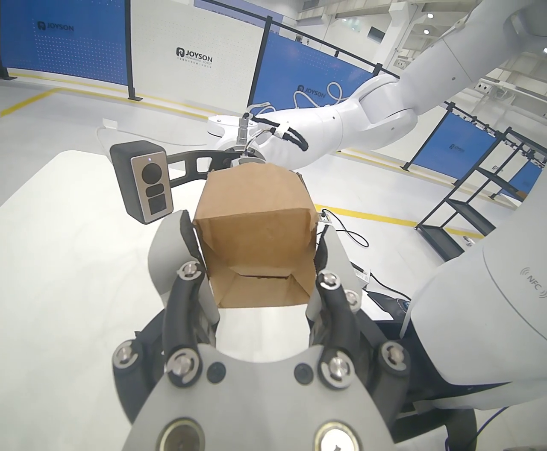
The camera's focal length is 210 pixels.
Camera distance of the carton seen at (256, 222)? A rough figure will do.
The carton seen at (256, 222) sits about 11 cm away.
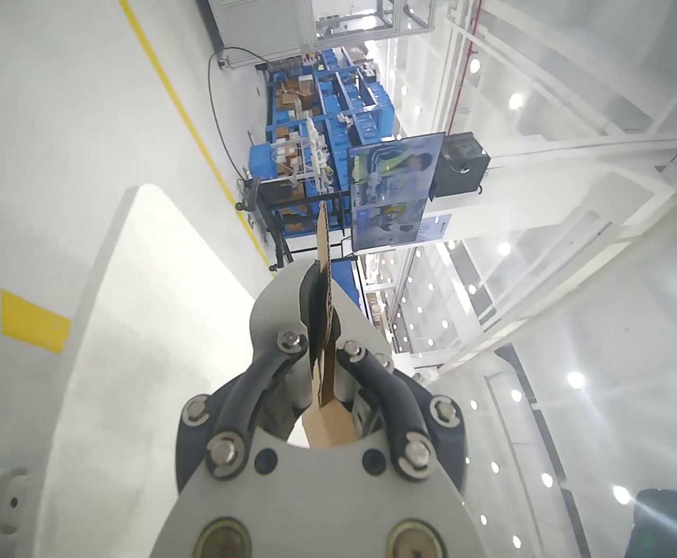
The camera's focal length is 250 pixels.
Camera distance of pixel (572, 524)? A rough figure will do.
Pixel (572, 524) sits about 354 cm away.
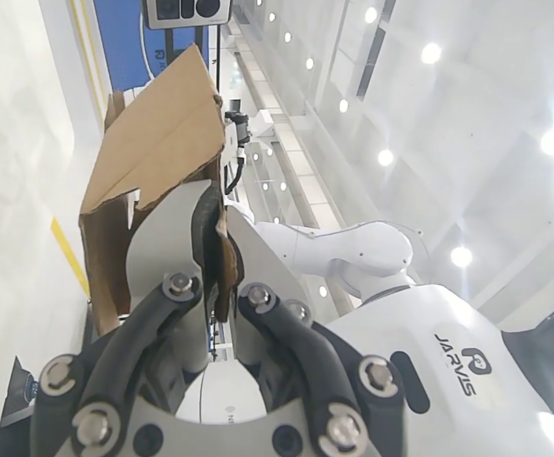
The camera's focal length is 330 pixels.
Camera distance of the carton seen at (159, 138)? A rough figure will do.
The carton seen at (159, 138) sits about 13 cm away.
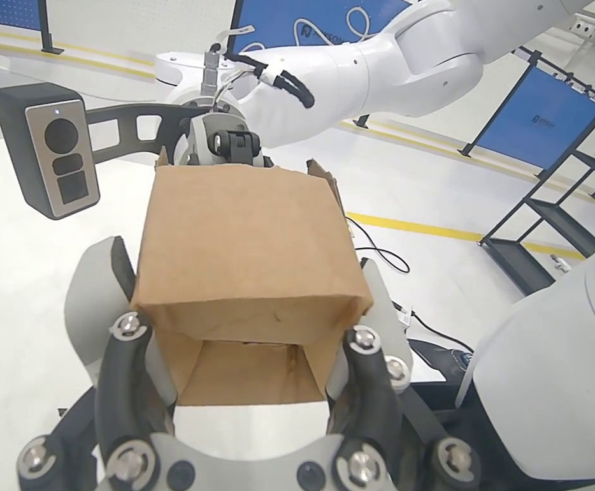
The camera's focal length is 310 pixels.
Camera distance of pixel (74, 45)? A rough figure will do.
Pixel (74, 45) sits about 221 cm away.
